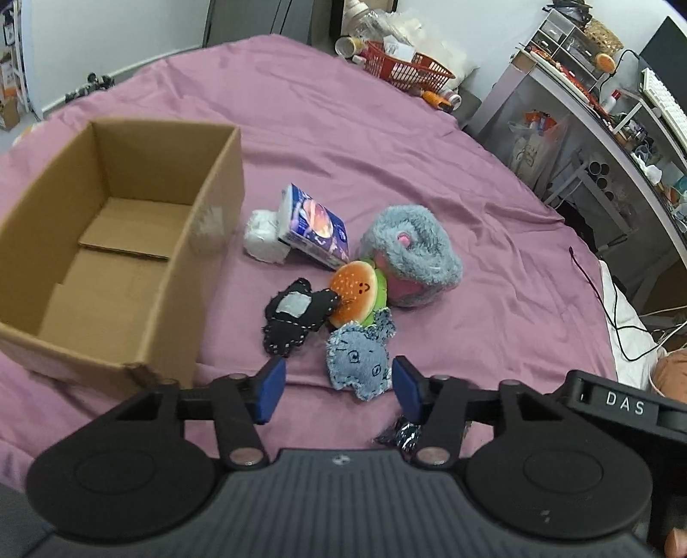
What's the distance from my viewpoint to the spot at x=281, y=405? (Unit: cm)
20.9
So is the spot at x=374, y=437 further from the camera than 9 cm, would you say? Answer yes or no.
Yes.
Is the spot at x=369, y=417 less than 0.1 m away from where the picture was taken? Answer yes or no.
No.
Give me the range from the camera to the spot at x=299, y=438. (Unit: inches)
8.0
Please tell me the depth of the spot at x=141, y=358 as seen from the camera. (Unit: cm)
10.7
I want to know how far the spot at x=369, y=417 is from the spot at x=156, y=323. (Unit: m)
0.168
